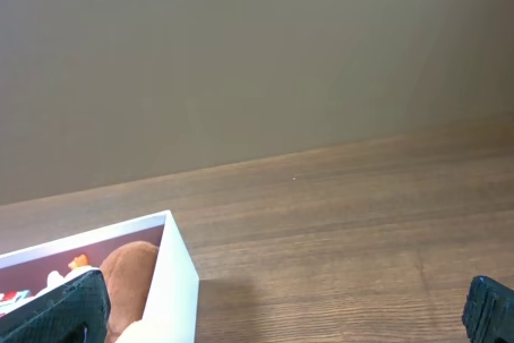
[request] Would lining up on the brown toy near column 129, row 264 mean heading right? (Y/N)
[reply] N
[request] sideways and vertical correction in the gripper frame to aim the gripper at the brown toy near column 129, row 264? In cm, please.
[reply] It's 13.7 cm left and 13.7 cm down.
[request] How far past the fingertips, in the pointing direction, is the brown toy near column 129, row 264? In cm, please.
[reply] 16.6 cm along the approach axis.
